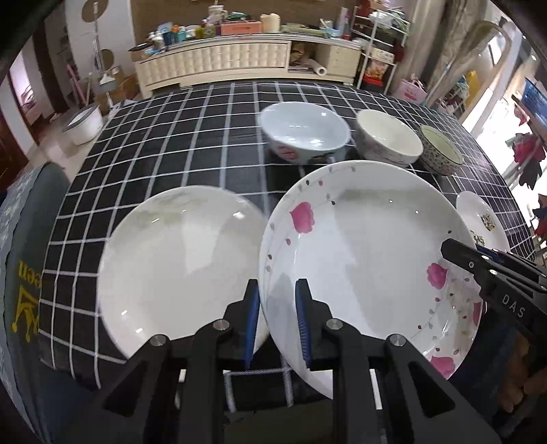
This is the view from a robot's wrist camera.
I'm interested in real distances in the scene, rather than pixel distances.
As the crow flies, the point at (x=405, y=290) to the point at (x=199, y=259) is 7.3 in.
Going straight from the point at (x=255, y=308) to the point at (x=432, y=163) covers 13.8 in.
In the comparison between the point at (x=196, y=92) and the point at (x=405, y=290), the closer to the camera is the point at (x=405, y=290).
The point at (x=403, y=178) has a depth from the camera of 5.9 in.
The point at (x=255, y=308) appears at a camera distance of 3.5 in.
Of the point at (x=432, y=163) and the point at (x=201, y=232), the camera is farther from the point at (x=432, y=163).
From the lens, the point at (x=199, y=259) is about 7.4 in away.
